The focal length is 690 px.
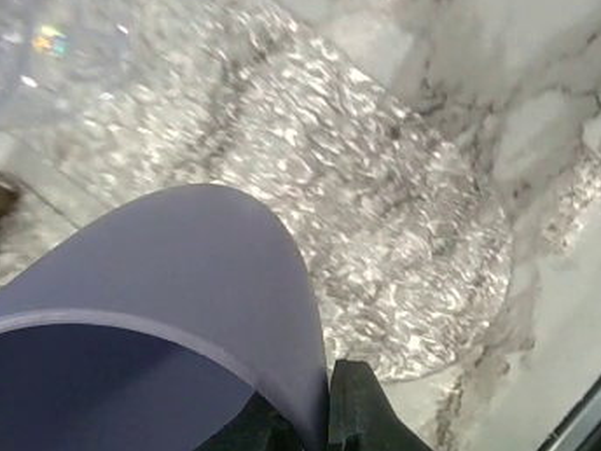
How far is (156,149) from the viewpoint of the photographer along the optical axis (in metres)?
0.316

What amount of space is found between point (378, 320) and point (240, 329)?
0.668ft

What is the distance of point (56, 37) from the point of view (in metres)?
0.317

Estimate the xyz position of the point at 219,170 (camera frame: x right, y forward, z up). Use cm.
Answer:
(-3.5, 31.2, 2.4)

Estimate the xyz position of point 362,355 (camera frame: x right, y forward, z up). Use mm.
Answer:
(29, 311, -60)

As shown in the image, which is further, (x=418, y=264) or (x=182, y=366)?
(x=418, y=264)

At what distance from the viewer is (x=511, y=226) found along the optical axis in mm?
293

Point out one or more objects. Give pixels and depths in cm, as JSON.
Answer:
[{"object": "counter", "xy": [586, 14], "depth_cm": 27.7}, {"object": "purple cup", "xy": [114, 322], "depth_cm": 10.1}]

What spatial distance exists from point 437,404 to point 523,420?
0.040m

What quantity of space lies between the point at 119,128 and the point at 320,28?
99 millimetres

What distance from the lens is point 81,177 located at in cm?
32.4

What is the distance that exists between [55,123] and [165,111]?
52 mm

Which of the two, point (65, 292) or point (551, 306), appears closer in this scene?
point (65, 292)

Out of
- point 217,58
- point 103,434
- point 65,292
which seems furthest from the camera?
point 217,58

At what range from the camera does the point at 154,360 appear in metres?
0.181

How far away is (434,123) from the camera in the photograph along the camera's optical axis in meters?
0.293

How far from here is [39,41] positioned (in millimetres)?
319

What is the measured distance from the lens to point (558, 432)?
0.989 feet
